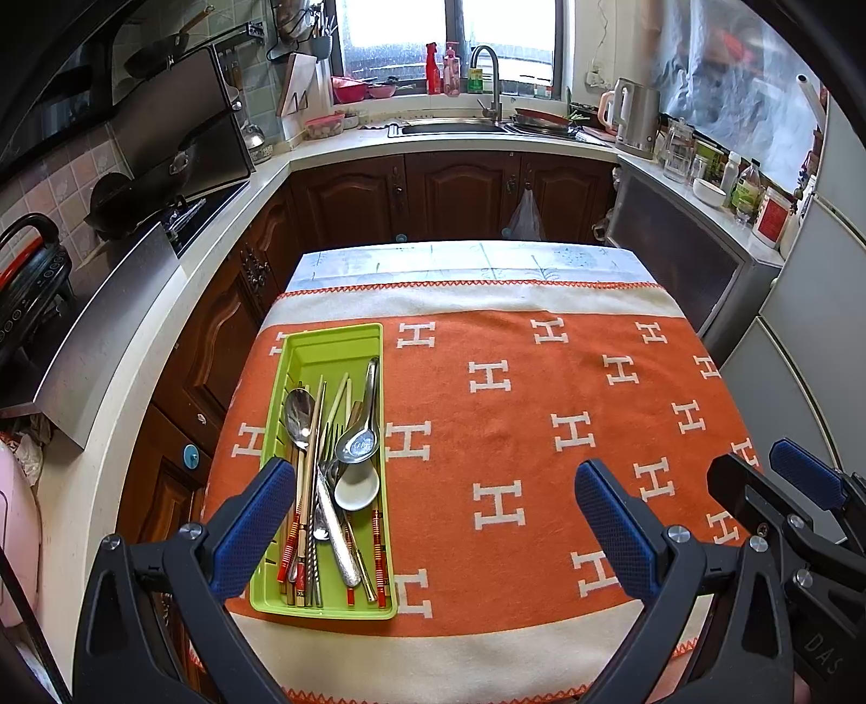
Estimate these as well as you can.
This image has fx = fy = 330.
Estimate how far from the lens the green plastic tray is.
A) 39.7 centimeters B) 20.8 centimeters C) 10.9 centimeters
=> A) 39.7 centimeters
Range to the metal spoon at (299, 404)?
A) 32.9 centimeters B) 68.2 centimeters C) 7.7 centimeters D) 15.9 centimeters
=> A) 32.9 centimeters
